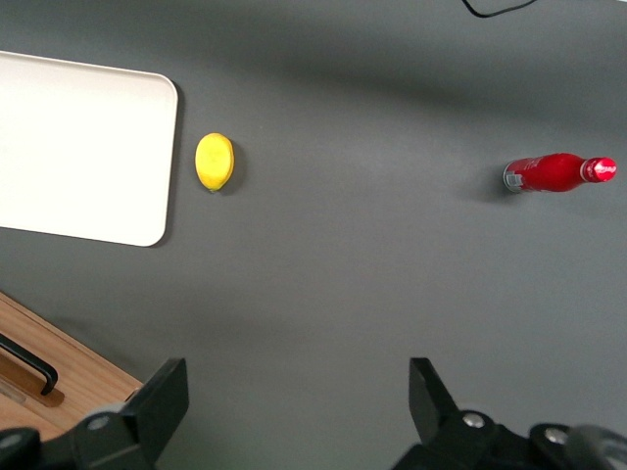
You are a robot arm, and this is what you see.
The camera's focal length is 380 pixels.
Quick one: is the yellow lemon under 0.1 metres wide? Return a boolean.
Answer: True
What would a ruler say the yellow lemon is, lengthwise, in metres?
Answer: About 0.087 metres
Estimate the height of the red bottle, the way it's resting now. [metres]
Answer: About 0.194 metres
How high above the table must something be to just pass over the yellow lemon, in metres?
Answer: About 0.041 metres
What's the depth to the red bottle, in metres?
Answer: About 0.474 metres
